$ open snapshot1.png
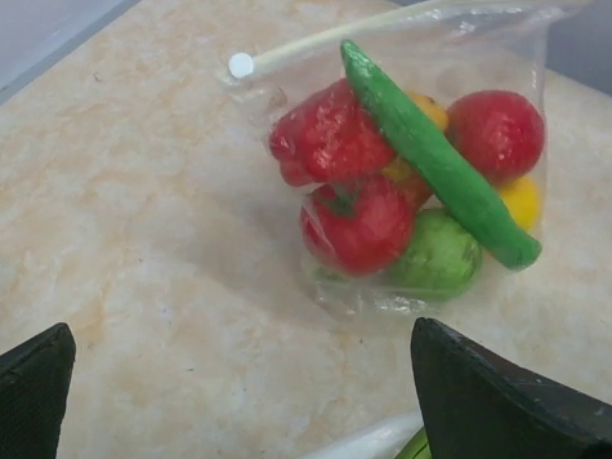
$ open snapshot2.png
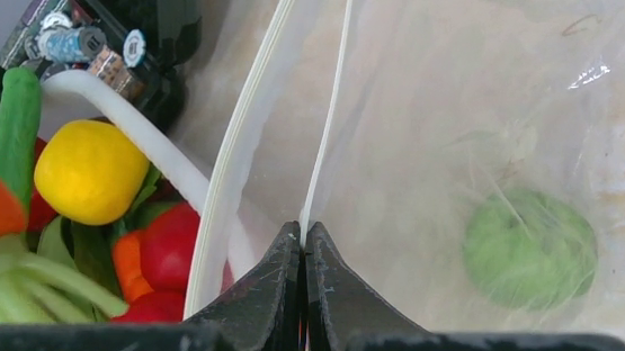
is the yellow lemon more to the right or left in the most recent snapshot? left
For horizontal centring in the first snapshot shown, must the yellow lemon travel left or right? left
